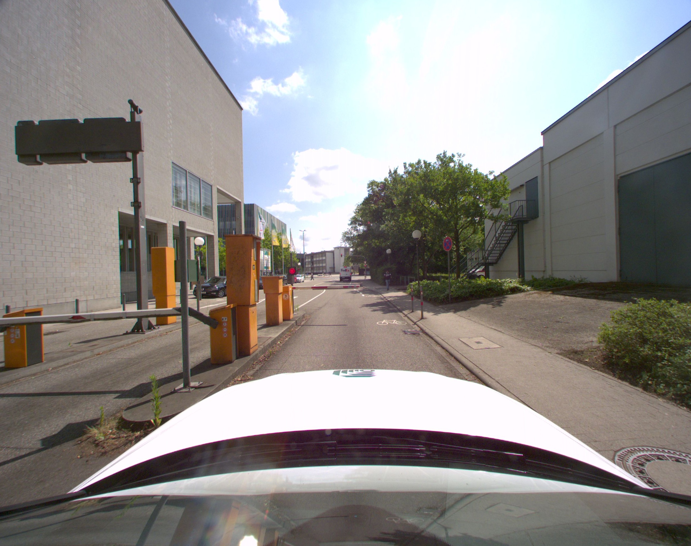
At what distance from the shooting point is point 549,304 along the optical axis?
796cm

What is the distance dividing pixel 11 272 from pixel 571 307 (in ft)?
58.5

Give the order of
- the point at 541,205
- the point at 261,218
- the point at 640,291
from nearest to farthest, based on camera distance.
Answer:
the point at 640,291 < the point at 541,205 < the point at 261,218

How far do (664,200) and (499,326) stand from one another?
8.32 meters

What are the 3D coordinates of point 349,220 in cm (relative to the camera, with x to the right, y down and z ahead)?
(-21, -1039, 5378)

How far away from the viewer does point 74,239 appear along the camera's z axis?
10.8m

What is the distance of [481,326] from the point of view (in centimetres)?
657

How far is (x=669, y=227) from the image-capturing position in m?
8.66

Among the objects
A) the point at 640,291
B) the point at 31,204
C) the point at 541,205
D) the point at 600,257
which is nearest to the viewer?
the point at 640,291

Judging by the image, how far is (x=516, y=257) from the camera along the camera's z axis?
54.5ft

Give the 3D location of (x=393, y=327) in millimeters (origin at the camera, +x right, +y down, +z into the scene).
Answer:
(1194, 1527, 7135)

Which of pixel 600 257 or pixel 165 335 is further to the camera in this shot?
pixel 600 257

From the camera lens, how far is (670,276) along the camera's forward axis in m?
8.69

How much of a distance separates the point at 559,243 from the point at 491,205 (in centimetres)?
440

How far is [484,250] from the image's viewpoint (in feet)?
60.0

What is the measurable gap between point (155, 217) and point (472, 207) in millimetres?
17373

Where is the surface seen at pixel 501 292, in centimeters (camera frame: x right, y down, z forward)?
(632, 87, 1084)

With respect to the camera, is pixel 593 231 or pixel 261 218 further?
pixel 261 218

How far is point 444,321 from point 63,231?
49.0 ft

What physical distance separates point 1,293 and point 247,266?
34.8ft

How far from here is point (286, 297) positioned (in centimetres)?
782

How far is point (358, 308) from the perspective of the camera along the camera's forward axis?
11.1 metres

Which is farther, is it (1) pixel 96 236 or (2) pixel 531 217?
(2) pixel 531 217
